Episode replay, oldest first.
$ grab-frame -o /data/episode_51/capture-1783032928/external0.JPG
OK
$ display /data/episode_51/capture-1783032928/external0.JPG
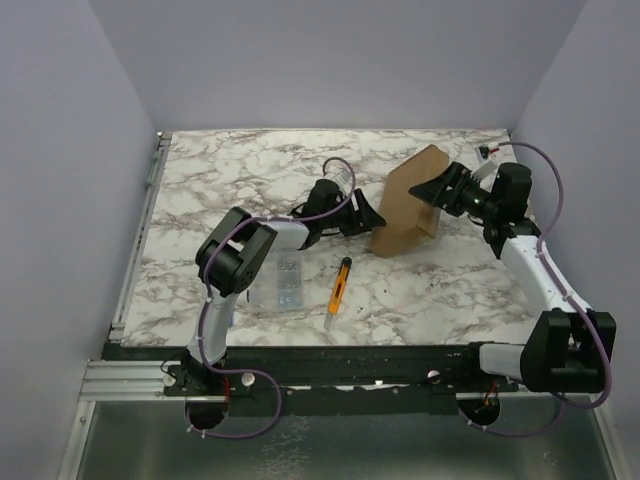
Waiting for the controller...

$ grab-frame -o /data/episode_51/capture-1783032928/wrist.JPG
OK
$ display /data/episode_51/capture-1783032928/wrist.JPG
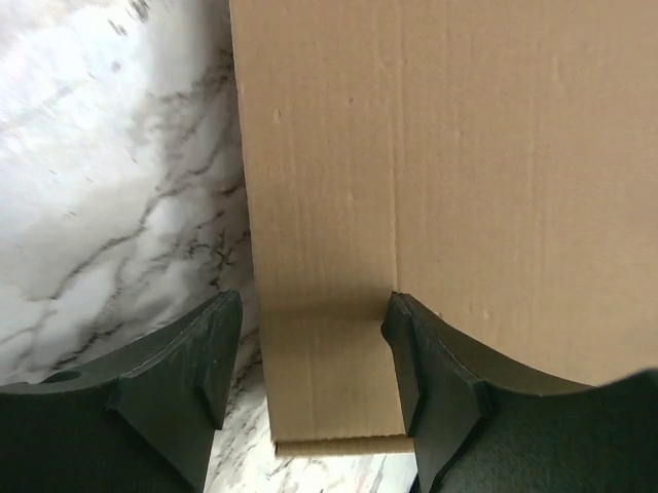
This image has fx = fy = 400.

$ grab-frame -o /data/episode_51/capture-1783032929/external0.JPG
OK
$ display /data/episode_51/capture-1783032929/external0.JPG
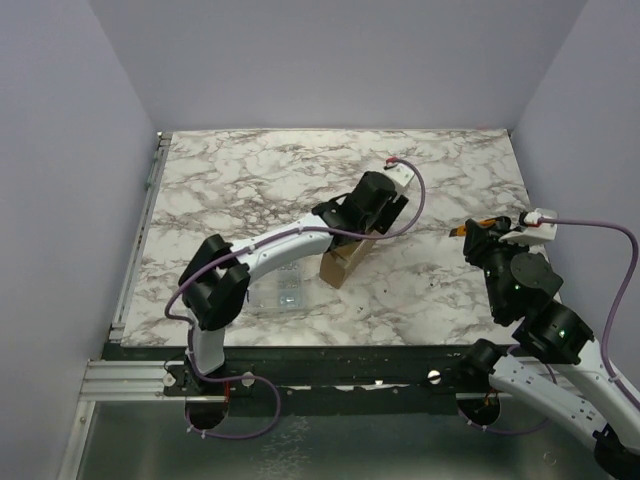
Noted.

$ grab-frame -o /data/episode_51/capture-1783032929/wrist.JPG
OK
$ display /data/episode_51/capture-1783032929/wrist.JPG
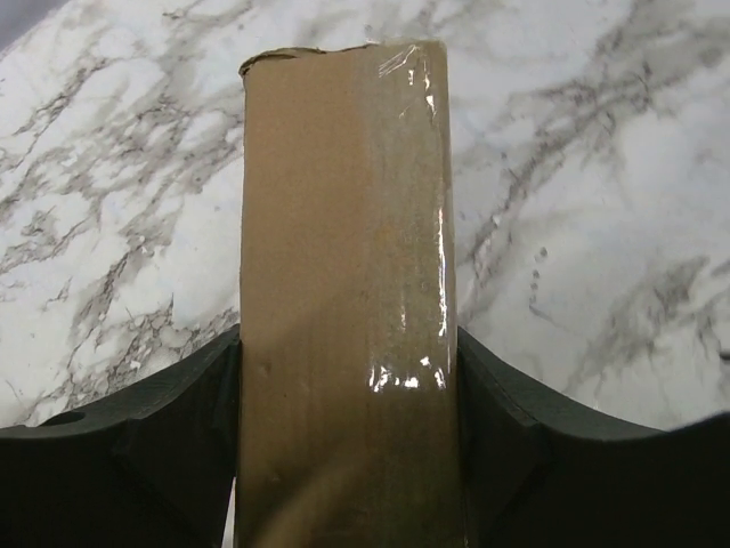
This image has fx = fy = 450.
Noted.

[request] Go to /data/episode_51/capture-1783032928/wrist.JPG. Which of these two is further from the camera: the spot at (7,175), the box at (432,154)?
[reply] The box at (432,154)
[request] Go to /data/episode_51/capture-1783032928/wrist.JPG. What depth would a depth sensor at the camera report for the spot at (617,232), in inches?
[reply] Roughly 6.0 inches
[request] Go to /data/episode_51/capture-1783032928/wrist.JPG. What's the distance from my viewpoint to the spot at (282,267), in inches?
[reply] Roughly 6.0 inches
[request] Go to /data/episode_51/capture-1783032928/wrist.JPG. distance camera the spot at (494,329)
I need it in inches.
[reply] Roughly 6.0 inches
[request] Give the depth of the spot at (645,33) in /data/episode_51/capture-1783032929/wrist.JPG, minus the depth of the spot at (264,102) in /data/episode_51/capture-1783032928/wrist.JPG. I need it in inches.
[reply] 6.6 inches
